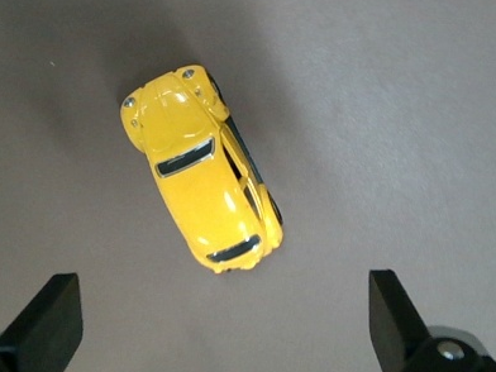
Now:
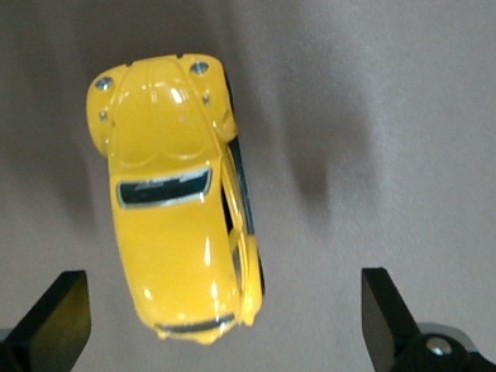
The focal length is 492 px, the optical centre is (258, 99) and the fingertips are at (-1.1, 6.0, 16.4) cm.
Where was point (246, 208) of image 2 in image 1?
[251, 166]
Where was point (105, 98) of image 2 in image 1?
[132, 111]
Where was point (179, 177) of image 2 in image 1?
[194, 148]
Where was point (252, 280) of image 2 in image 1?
[267, 211]
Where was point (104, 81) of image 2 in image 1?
[129, 101]
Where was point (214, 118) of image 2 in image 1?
[207, 104]
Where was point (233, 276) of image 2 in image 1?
[248, 206]
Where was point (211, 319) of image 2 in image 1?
[243, 241]
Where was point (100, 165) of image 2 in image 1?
[141, 160]
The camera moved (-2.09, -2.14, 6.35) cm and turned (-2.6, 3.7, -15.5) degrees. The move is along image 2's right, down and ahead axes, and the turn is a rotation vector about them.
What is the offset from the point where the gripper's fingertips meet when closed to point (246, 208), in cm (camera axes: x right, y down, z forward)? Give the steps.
Same point in image 1: (251, 166)
Lens distortion: small
With the camera's turn undone = (251, 166) rotated by (2.6, -3.7, 15.5) degrees = (205, 135)
Disparity in y = 135 - 208 = -73 px
Pixels from centre = 135 - 99 = 36 px
Depth = (focal length · move down - pixels from centre · move ahead) / disparity = (492 · (-2.14) - 36 · 6.35) / (-73) = (-1052.88 - 228.6) / (-73) = -1281.48 / (-73) = 17.6 cm
Right of the camera = (x - centre x) · depth / focal length = (246 - 258) · 17.6 / 492 = -0.4 cm
Down from the camera = (y - centre y) · depth / focal length = (208 - 99) · 17.6 / 492 = 3.9 cm
Offset = (right, down, depth) - fingertips = (-0.4, 3.9, 17.6) - (-1.1, 6.0, 16.4) = (0.7, -2.1, 1.2) cm
Between the fingers? no
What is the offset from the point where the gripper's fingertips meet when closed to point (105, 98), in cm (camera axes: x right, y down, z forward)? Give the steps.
Same point in image 1: (132, 111)
Lens distortion: small
With the camera's turn undone = (132, 111) rotated by (2.6, -3.7, 15.5) degrees = (102, 50)
Disparity in y = 50 - 98 = -48 px
Pixels from centre = 50 - 99 = -49 px
Depth = (focal length · move down - pixels from centre · move ahead) / disparity = (492 · (-2.14) - (-49) · 6.35) / (-48) = (-1052.88 - (-311.15)) / (-48) = -741.73 / (-48) = 15.5 cm
Right of the camera = (x - centre x) · depth / focal length = (105 - 258) · 15.5 / 492 = -4.8 cm
Down from the camera = (y - centre y) · depth / focal length = (98 - 99) · 15.5 / 492 = 0.0 cm
Offset = (right, down, depth) - fingertips = (-4.8, 0.0, 15.5) - (-1.1, 6.0, 16.4) = (-3.7, -6.0, -0.9) cm
Between the fingers? no
